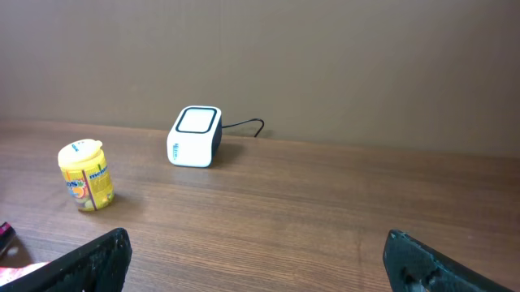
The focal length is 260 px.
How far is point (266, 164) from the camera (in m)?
0.535
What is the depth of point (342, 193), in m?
0.446
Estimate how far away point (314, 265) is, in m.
0.312
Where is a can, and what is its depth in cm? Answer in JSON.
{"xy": [82, 161], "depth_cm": 36.3}
